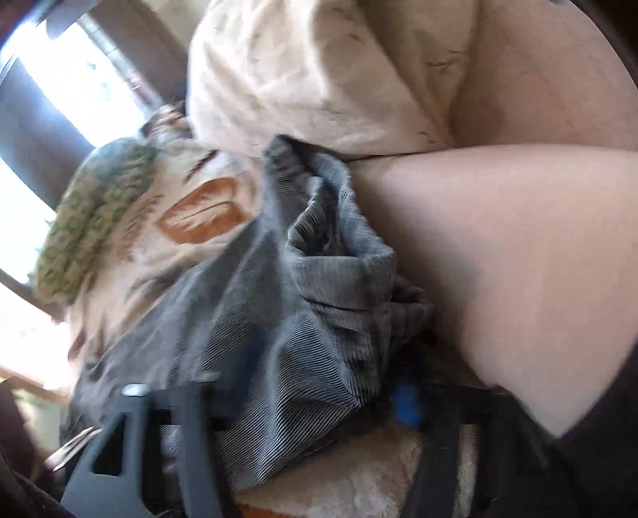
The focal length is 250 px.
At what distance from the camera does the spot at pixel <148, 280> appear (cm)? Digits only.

26.0

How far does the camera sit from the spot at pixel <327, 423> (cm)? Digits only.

8.0

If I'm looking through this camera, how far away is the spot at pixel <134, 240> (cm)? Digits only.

33.7

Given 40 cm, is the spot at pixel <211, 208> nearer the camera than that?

yep

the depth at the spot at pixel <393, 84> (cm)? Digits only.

6.8

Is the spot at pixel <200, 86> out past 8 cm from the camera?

yep

